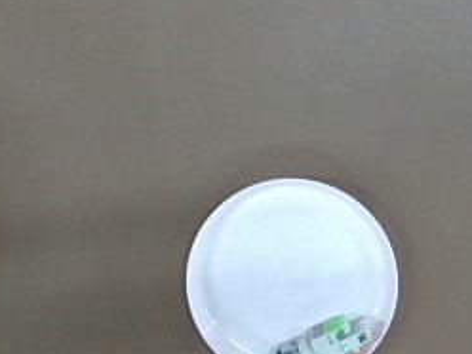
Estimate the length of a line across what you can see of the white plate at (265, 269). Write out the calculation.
Physical size: about 18.5 cm
Edge pixels: (187, 283), (398, 283)
Size in the image = 398 - 187 = 211 px
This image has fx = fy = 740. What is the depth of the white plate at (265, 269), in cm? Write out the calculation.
Distance = focal length * physical size / size in the image = 740 * 18.5 / 211 = 64.9 cm
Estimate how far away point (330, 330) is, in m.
0.639
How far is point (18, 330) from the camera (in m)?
0.673
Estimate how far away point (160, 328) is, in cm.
66.6
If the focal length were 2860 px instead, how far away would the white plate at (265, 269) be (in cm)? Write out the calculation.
Distance = focal length * physical size / size in the image = 2860 * 18.5 / 211 = 250.8 cm
